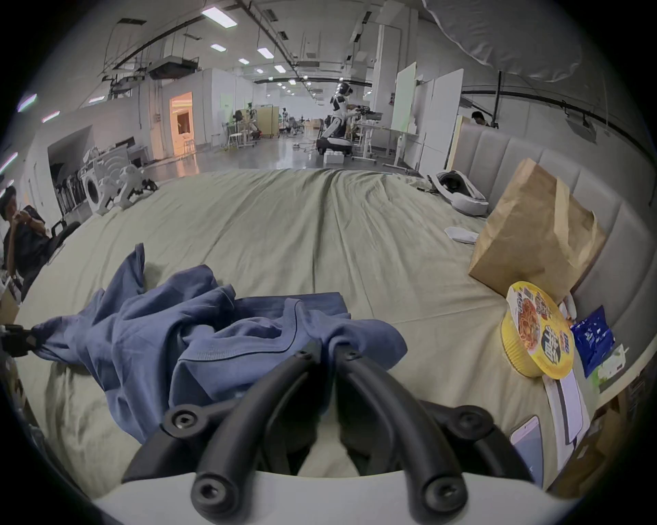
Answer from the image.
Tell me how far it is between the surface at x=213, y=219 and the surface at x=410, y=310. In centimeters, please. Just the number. 45.9
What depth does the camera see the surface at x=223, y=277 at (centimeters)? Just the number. 27.6
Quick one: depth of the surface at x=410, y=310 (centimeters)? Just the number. 25.5
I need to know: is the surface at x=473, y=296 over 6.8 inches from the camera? Yes
